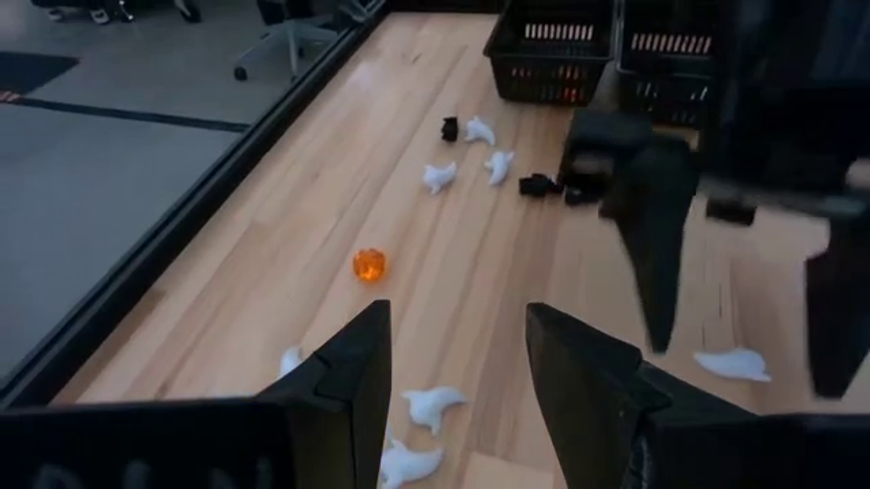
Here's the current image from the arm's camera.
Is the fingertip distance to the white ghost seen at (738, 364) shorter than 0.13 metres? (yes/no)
No
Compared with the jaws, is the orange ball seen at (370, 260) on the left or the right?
left
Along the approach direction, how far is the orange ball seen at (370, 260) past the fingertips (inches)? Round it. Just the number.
7
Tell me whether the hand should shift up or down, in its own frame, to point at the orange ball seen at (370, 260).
down
